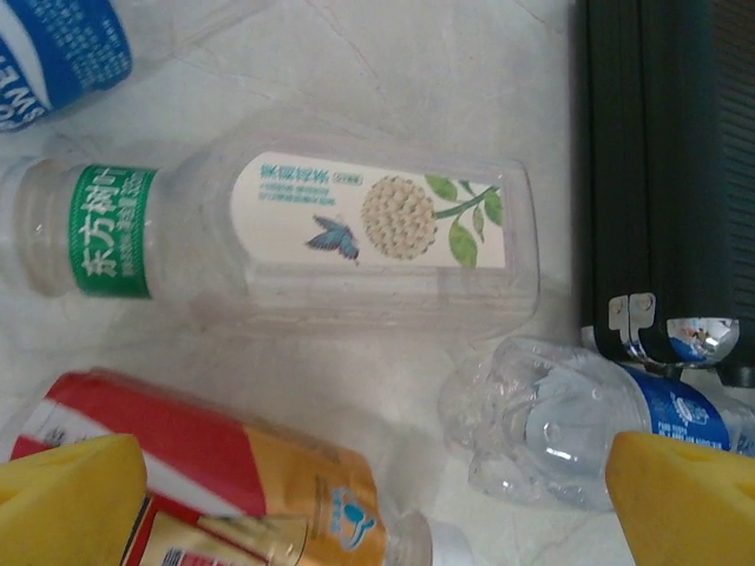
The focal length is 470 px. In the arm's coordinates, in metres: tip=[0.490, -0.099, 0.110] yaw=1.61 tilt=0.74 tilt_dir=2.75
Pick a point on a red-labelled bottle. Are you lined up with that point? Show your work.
Red-labelled bottle: at (235, 472)
Spot straight below the gripper: (292, 425)
Error right in the picture ≈ -0.024 m
Error up in the picture ≈ -0.006 m
Picture right, in the arm's axes = (cos(yaw), sin(yaw)) = (cos(1.61), sin(1.61)) = (-0.039, 0.999)
Picture up, in the arm's axes = (-sin(yaw), cos(yaw)) = (-0.999, -0.039)
Move = error right · picture right + error up · picture up = -0.024 · (-0.039, 0.999) + (-0.006) · (-0.999, -0.039) = (0.007, -0.024) m
Goal = tip + move = (0.490, -0.099) + (0.007, -0.024) = (0.497, -0.123) m
Distance to move = √(0.007² + (-0.024)²) = 0.025 m
Lined up (within 0.02 m)? 0.025 ≥ 0.02, so no
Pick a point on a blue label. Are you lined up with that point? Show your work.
Blue label: at (684, 413)
Spot straight below the gripper: (292, 425)
Error right in the picture ≈ 0.126 m
Error up in the picture ≈ 0.003 m
Picture right, in the arm's axes = (cos(yaw), sin(yaw)) = (cos(1.61), sin(1.61)) = (-0.039, 0.999)
Picture up, in the arm's axes = (-sin(yaw), cos(yaw)) = (-0.999, -0.039)
Move = error right · picture right + error up · picture up = 0.126 · (-0.039, 0.999) + 0.003 · (-0.999, -0.039) = (-0.008, 0.126) m
Goal = tip + move = (0.490, -0.099) + (-0.008, 0.126) = (0.482, 0.027) m
Distance to move = √((-0.008)² + 0.126²) = 0.126 m
Lined up (within 0.02 m)? 0.126 ≥ 0.02, so no
